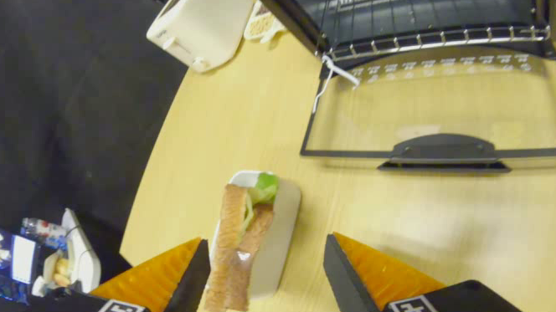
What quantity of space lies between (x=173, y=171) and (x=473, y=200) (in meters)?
0.45

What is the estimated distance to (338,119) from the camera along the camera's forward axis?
30.1 cm

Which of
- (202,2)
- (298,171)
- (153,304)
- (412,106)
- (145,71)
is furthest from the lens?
(145,71)

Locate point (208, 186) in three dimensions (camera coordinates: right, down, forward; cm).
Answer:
(-10.4, 5.3, 39.3)

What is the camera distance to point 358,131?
0.920ft

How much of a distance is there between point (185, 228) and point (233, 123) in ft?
0.67

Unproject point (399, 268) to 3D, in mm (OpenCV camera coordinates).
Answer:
(54, 58, 100)

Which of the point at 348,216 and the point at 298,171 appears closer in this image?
the point at 348,216

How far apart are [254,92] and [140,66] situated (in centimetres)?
65.4

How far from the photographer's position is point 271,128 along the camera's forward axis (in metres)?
0.36

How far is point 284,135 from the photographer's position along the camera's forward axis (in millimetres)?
345

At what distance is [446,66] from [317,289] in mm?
301

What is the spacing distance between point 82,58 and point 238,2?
24.29 inches

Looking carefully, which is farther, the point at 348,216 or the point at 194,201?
the point at 194,201

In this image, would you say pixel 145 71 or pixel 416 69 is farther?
pixel 145 71

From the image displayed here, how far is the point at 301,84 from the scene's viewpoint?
36.0 centimetres

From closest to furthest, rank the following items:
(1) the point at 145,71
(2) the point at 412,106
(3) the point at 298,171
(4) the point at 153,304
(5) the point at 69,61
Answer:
(4) the point at 153,304
(2) the point at 412,106
(3) the point at 298,171
(5) the point at 69,61
(1) the point at 145,71

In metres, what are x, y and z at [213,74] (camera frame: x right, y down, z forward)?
(-0.132, -0.191, 0.522)

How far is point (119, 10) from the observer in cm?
67.6

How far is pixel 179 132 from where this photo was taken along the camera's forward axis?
0.51 m

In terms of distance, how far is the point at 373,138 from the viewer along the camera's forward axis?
0.27 metres

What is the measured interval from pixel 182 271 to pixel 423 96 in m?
0.27

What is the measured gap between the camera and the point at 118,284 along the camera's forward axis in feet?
0.27
